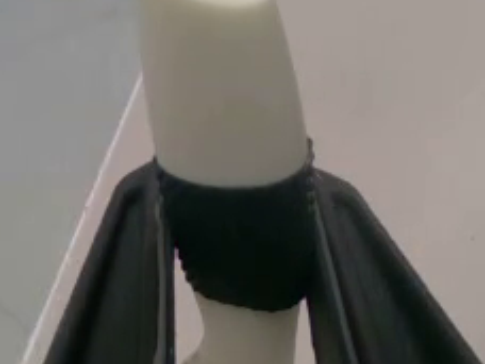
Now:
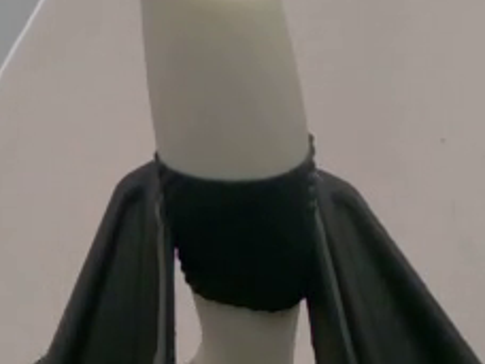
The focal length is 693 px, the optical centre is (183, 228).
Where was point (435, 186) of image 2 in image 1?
[463, 281]
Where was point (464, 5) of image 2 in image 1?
out of view
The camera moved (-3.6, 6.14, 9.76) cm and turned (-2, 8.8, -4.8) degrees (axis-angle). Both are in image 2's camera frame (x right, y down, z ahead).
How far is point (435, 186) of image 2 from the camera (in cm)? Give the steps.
In image 1: (463, 281)
Lens distortion: small
With the camera's turn undone = (463, 281) rotated by (2, -8.8, 4.8) degrees = (341, 273)
Disparity in x = 341 − 435 = -94 px
Pixels from centre = 341 − 183 = 158 px
Depth = (focal length × move right − pixels from centre × move ahead) ÷ disparity = (693 × (-3.6) − 158 × 9.76) ÷ (-94) = (-2494.8 − 1542.08) ÷ (-94) = -4036.88 ÷ (-94) = 42.9 cm
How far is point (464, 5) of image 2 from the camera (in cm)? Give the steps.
In image 1: out of view, so can't triangulate
Depth ≈ 55.2 cm
